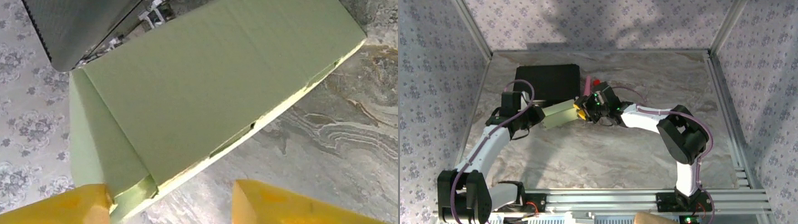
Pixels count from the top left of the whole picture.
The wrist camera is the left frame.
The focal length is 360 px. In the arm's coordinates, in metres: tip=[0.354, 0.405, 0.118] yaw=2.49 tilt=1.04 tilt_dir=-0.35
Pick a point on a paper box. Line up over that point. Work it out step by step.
Paper box: pixel (213, 83)
Going straight down, the gripper lands at: (390, 67)
Offset right in the picture ≈ -0.020 m
Offset up in the picture ≈ 0.011 m (as if seen from straight overhead; perspective puts the point's pixel below the landing spot)
Picture right, in the arm's axes = (cos(yaw), sin(yaw)) = (cos(2.49), sin(2.49)) = (-0.795, 0.606)
Picture up, in the arm's axes = (-sin(yaw), cos(yaw)) = (-0.606, -0.795)
Move = offset right × picture right + offset up × picture up = -0.020 × (-0.795, 0.606) + 0.011 × (-0.606, -0.795) = (0.009, -0.021) m
Goal = tip + move = (0.354, 0.405) + (0.009, -0.021) = (0.363, 0.384) m
Distance to move = √(0.009² + (-0.021)²) = 0.023 m
Lined up before the move (within 0.02 m)? 0.023 ≥ 0.02, so no
